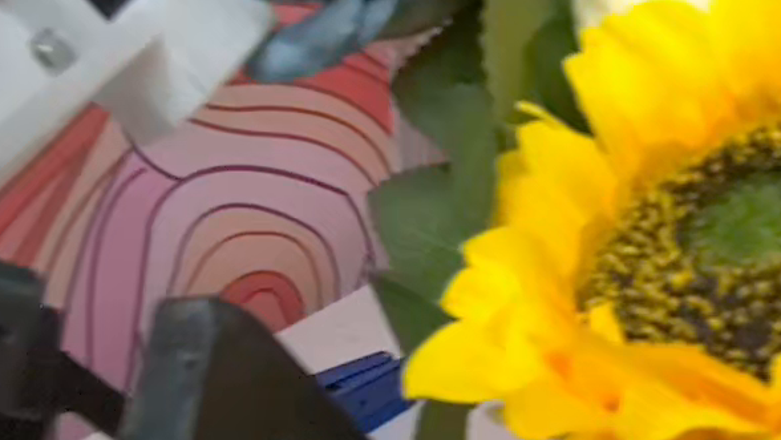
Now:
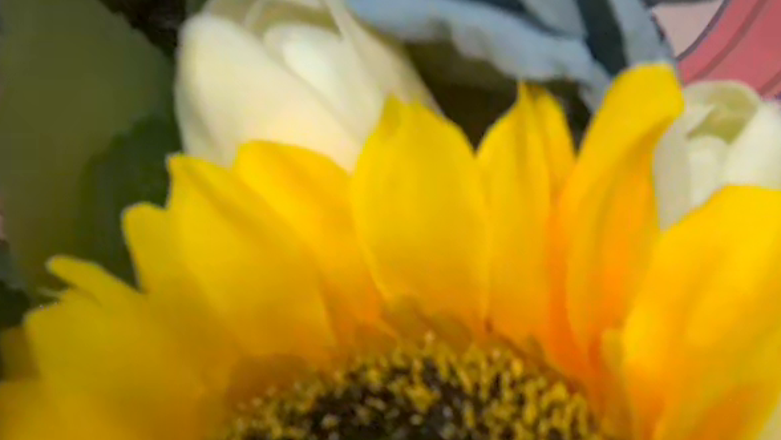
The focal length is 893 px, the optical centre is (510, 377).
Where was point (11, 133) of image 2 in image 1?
[492, 26]
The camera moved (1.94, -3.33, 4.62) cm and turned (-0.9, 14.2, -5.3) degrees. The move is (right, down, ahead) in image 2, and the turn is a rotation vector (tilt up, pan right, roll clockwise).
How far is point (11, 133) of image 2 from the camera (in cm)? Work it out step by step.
Same point in image 1: (492, 26)
Lens distortion: small, but non-square pixels can throw off triangulation
Estimated depth: about 9.2 cm
